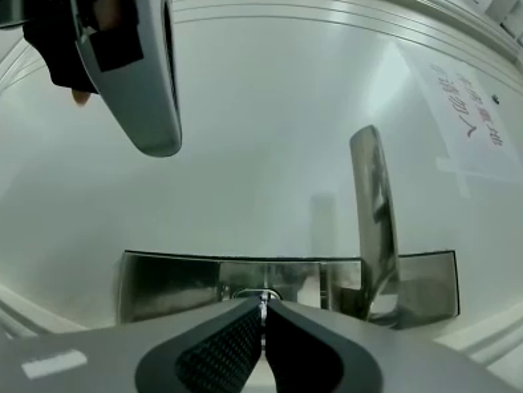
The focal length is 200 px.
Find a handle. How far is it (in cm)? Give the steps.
Pixel: (372, 205)
Edges: (359, 222), (394, 220)
Size in the image = √((394 − 359)² + (222 − 220)²) = 35 px
Real size ≈ 2.1 cm
Depth = focal length × real size ÷ size in the image = 200 × 2.1 ÷ 35 = 12.0 cm
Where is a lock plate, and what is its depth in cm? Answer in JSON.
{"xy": [163, 284], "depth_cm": 14.9}
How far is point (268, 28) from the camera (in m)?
0.294
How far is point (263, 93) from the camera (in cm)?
23.1
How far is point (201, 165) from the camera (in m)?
0.194
